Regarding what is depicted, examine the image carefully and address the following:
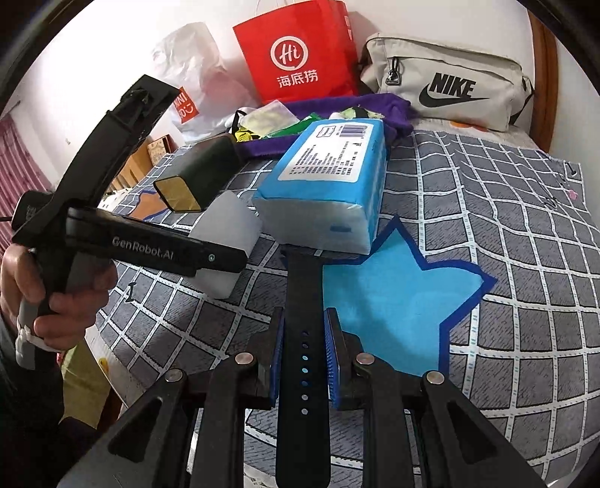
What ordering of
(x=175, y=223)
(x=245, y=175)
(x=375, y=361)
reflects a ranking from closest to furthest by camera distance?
(x=375, y=361)
(x=175, y=223)
(x=245, y=175)

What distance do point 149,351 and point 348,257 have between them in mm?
200

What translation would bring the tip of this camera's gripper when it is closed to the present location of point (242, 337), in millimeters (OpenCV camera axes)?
(-48, 25, 32)

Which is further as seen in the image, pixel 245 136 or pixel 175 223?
pixel 245 136

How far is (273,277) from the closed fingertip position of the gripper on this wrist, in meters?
0.065

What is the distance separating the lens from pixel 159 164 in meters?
0.503

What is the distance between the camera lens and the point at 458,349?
0.110 m

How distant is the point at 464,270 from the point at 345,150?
135 mm

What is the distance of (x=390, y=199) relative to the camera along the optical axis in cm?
21.4

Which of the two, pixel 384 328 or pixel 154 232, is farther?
pixel 384 328

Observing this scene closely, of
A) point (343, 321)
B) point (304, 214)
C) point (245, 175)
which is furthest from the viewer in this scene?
point (245, 175)

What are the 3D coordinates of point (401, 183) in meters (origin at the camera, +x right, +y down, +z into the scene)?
(0.105, -0.078, 0.227)

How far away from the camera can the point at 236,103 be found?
453 millimetres

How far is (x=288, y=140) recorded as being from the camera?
0.955 feet

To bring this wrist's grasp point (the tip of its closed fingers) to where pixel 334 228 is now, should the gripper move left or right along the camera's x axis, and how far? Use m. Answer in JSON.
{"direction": "right", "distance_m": 0.021}

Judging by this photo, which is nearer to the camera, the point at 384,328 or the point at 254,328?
the point at 384,328

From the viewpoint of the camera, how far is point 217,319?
175 mm

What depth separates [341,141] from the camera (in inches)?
7.65

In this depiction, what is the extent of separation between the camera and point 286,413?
7.0 cm

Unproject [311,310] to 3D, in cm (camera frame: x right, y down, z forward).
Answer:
(0.3, 2.7, 11.0)

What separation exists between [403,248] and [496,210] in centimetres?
11.4

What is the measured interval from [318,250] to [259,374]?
13.6 centimetres

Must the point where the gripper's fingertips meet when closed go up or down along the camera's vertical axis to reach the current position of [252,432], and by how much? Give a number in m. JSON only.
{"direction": "down", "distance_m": 0.073}

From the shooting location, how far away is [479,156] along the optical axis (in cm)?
23.6

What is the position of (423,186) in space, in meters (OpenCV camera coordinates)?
(0.125, -0.074, 0.215)

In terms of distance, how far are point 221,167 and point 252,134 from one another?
0.365 feet

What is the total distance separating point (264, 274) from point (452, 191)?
0.644 feet
